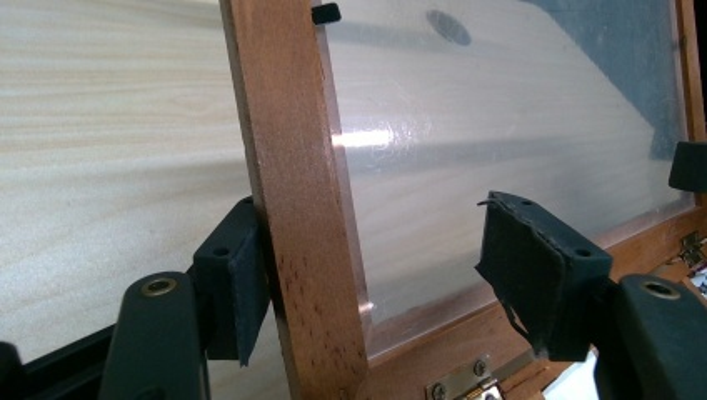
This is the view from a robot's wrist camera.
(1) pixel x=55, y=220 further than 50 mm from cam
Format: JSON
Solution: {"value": true}
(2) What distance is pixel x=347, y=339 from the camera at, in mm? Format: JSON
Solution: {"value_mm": 82}
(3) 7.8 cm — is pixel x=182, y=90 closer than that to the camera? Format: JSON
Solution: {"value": false}
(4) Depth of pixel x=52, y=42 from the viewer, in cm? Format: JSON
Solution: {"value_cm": 16.0}
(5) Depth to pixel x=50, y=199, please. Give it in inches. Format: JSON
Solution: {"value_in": 5.0}
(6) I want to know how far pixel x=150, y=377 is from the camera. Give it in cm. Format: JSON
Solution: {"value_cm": 4.6}
